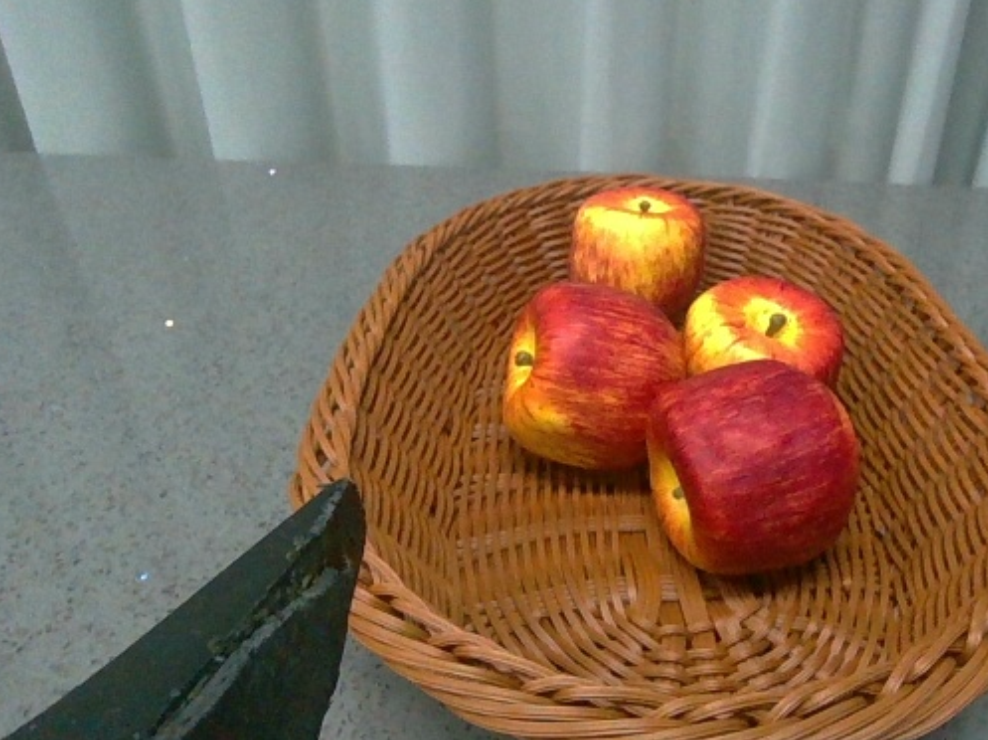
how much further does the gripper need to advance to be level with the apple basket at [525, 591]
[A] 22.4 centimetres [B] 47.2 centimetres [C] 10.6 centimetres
C
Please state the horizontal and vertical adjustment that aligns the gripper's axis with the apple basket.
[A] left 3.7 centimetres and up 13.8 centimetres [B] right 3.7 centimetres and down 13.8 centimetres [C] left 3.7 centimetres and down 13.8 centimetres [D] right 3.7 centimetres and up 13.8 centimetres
C
